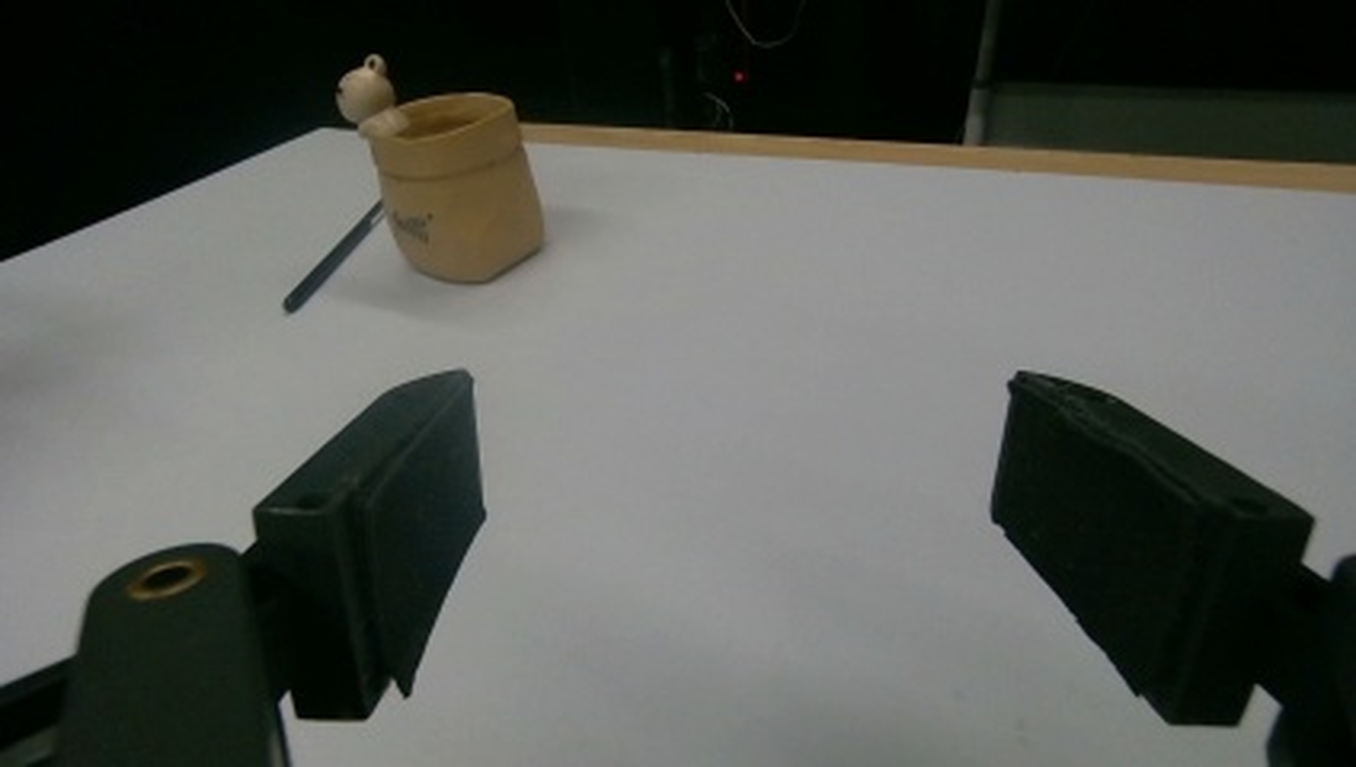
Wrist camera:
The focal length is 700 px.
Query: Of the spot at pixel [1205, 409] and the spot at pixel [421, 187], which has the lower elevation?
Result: The spot at pixel [1205, 409]
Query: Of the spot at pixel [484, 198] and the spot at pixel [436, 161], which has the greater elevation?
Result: The spot at pixel [436, 161]
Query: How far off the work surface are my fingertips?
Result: About 8.6 centimetres
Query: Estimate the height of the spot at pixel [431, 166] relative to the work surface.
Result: About 6.2 centimetres
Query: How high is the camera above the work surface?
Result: About 16.1 centimetres
